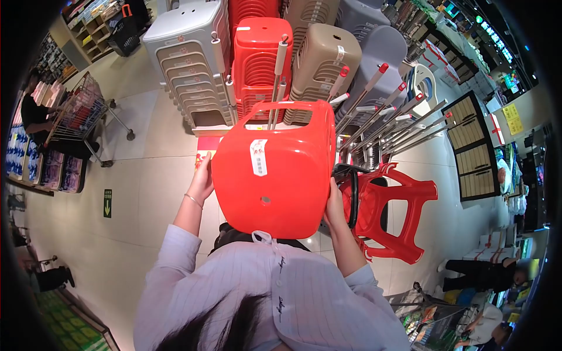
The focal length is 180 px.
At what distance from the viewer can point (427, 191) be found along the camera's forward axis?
626 millimetres

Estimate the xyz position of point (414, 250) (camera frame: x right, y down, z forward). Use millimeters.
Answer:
(601, 327, 610)

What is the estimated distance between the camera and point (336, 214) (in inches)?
16.00

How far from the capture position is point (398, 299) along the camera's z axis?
1.42 metres

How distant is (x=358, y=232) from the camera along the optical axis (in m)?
0.99

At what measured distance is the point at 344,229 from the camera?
0.40 m

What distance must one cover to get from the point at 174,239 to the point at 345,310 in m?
0.36

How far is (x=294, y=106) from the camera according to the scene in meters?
0.60

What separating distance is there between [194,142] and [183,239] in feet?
4.09

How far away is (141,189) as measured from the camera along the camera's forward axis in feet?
4.05

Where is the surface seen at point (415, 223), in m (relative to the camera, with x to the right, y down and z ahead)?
(0.641, 0.216, 0.678)

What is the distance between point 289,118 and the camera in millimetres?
1293

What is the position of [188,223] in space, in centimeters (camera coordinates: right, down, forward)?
(-22.0, 10.6, 37.5)

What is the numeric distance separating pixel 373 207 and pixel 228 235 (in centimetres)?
86.6

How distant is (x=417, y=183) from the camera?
660 mm
